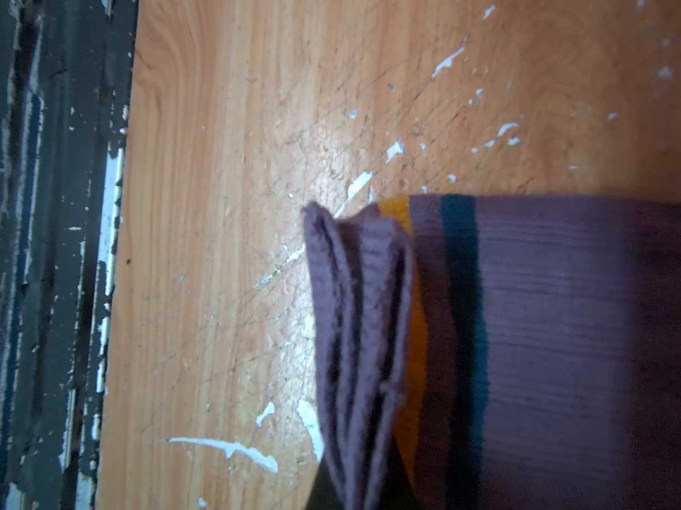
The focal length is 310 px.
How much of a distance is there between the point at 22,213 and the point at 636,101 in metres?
0.266

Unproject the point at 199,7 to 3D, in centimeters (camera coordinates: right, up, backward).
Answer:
(-6.0, 10.1, -13.6)

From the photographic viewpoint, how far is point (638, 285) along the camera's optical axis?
7.7cm

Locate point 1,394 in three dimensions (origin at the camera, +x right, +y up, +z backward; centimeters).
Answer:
(-17.5, -6.8, -17.5)

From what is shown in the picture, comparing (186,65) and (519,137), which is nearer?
(519,137)

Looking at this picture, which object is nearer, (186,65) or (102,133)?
(186,65)

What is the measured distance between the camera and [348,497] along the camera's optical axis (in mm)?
63

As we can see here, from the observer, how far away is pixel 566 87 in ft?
0.287

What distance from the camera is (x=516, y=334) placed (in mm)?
86

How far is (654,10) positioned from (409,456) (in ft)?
0.455

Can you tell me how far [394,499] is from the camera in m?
0.063

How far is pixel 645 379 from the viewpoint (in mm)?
76

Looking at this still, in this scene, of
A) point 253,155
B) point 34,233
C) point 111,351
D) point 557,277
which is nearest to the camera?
point 557,277

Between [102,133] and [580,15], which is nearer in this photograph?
[580,15]

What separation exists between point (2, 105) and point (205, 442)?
0.662 ft

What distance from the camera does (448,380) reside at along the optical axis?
3.62 inches

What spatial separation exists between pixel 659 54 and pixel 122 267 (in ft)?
0.674

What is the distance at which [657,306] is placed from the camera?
2.98 inches

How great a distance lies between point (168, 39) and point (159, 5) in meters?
0.018

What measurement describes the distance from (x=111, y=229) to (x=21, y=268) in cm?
6.3

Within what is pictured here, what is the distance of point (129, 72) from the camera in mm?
152

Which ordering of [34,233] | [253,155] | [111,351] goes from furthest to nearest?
[34,233], [111,351], [253,155]

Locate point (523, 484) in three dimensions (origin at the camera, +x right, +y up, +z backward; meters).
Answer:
(0.051, -0.059, -0.085)
